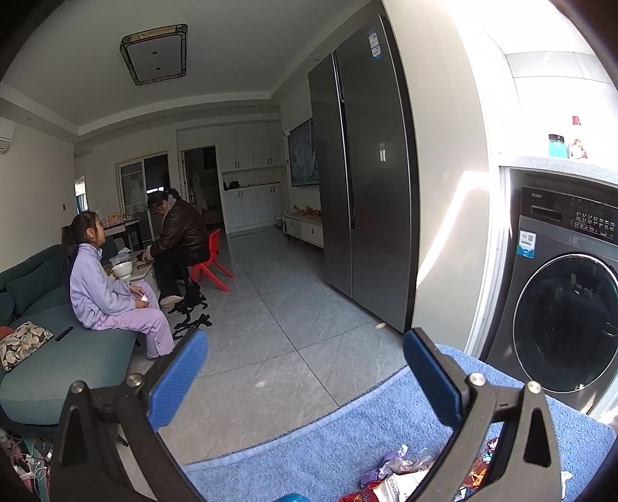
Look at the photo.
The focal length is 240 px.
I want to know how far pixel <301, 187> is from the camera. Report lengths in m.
~3.286 m
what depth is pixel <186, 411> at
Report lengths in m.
~0.802 m
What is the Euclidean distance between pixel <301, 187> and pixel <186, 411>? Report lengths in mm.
~3052 mm
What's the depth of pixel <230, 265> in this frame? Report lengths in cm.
~275.5 cm
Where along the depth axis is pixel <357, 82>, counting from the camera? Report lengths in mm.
~1006 mm
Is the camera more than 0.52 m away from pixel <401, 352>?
yes
